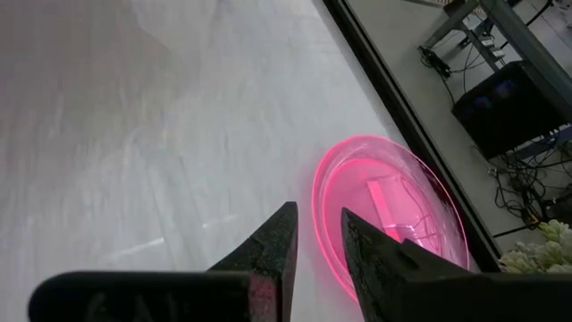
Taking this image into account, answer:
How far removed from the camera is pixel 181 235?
0.564 feet

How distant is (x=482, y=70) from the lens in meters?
2.197

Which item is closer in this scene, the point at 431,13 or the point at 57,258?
the point at 57,258

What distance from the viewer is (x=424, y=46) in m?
2.198

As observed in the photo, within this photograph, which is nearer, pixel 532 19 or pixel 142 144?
pixel 142 144

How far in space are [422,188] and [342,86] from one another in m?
0.129

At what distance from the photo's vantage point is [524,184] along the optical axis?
1.876 m

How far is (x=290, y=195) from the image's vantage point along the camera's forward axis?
8.51 inches

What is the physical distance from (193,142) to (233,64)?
0.088 m

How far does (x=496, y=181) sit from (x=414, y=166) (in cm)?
197.2

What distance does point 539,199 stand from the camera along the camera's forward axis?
6.135ft

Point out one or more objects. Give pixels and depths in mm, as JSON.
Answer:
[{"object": "pink plate", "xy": [388, 210], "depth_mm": 247}]

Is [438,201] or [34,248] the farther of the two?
[438,201]

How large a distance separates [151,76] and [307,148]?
0.432 ft

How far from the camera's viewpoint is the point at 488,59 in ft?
6.623

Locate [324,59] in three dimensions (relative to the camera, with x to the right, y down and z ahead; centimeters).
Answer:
(4.0, -11.0, 31.0)

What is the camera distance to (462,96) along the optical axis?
2048 mm

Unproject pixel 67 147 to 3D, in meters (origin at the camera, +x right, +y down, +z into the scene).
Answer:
(-0.128, -0.009, 0.167)
